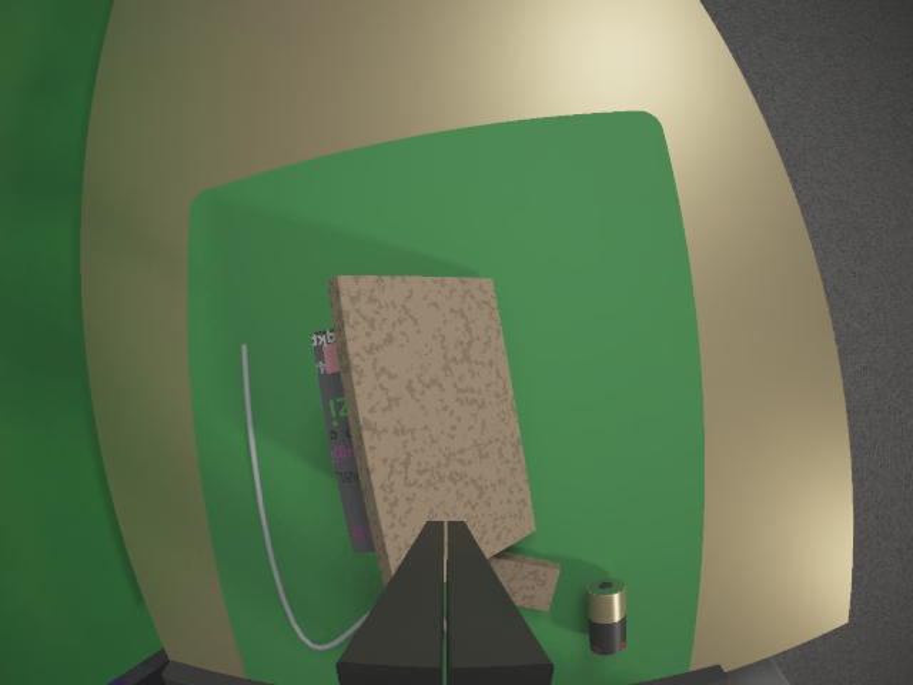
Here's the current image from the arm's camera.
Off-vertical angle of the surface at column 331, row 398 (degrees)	90
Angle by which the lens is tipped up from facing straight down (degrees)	11
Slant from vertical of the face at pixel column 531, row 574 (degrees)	89
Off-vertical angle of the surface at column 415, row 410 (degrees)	35
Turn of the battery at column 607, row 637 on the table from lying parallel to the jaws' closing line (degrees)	81
